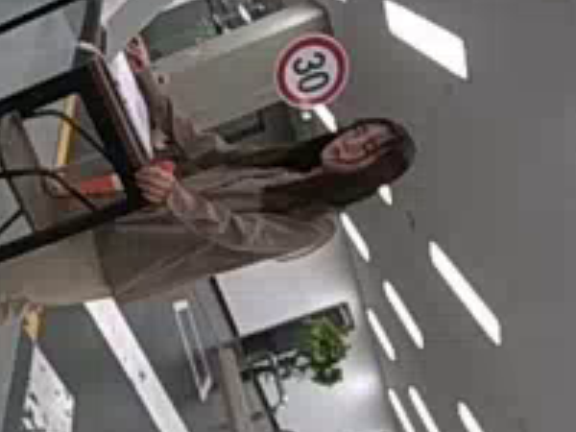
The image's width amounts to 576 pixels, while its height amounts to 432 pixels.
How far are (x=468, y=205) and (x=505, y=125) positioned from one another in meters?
1.104

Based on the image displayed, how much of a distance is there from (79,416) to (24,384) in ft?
1.773

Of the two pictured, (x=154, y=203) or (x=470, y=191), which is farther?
(x=470, y=191)

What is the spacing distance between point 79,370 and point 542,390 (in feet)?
11.576

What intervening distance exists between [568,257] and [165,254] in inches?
125.31

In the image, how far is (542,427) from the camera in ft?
17.284

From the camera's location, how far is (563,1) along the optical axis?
3.368m

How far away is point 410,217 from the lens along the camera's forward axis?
688.7 cm

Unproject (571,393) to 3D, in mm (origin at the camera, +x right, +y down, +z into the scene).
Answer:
(1874, 1203, 4599)

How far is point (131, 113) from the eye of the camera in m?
1.402

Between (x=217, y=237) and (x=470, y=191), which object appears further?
(x=470, y=191)

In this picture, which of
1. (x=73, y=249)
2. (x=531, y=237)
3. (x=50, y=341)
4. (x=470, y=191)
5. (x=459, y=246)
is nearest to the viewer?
(x=73, y=249)

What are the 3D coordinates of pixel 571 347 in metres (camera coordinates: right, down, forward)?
(1.786, 0.850, 4.394)

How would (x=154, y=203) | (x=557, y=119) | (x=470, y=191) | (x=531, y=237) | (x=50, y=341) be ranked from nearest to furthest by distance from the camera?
(x=154, y=203) → (x=50, y=341) → (x=557, y=119) → (x=531, y=237) → (x=470, y=191)

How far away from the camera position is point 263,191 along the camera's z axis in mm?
1627

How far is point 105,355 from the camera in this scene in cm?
375.0

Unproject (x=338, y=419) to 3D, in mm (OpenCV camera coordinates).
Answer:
(764, 3271, 10286)

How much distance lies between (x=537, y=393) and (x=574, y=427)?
0.487 metres

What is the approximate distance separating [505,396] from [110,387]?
145.73 inches

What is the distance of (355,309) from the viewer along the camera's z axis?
10232 millimetres

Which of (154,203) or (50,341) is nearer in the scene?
(154,203)

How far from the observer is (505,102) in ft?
13.845

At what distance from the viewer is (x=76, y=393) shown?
3.035 metres
